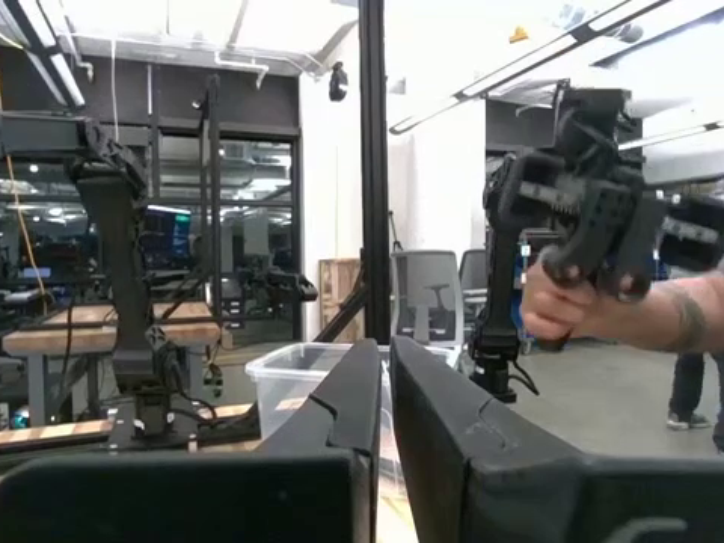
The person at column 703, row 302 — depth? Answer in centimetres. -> About 56.9 cm
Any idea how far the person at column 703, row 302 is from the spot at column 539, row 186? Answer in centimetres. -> About 31.5 cm
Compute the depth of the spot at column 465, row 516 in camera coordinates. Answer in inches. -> About 2.4 in
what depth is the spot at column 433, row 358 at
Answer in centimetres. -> About 9.3 cm
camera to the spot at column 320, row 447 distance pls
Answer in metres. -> About 0.060 m
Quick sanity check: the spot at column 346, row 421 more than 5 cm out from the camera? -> Yes
